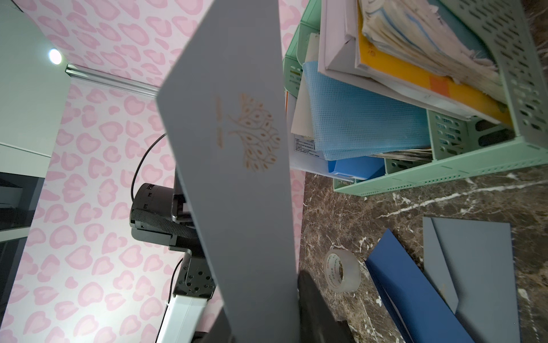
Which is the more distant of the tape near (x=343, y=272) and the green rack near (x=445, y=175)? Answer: the tape
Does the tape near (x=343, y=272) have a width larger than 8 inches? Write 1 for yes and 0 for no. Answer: 0
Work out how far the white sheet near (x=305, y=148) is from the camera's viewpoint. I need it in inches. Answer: approximately 15.7 inches
